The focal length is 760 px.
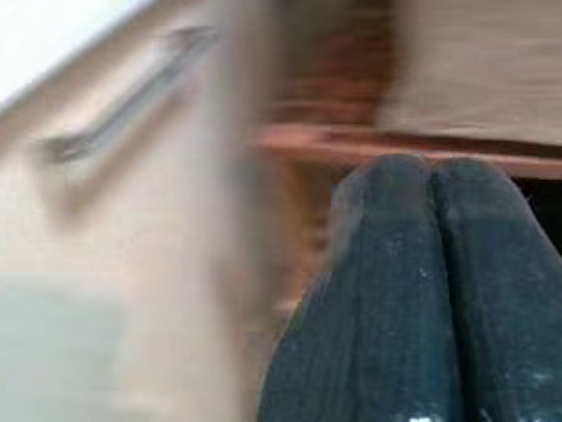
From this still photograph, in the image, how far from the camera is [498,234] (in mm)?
73

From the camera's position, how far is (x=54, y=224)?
0.517 metres

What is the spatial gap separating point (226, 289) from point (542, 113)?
378mm

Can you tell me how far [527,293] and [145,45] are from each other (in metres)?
0.554

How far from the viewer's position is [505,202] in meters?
0.079

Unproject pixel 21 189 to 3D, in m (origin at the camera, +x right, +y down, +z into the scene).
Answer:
(-0.158, -0.014, 0.483)

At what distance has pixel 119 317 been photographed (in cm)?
60.4

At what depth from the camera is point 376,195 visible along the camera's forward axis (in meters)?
0.082

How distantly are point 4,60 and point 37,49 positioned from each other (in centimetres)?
3.0

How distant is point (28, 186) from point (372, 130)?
26.4 centimetres

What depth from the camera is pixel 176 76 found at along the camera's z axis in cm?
63.5

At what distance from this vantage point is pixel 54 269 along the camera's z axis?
525 millimetres

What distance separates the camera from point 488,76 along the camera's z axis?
0.531 metres

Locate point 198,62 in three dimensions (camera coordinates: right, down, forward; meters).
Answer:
(-0.073, -0.133, 0.673)

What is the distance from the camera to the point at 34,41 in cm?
45.9

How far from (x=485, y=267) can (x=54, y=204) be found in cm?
47.5

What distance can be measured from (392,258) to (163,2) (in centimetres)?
56.9

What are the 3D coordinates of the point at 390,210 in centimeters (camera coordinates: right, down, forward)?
(1.1, 0.0, 7.7)
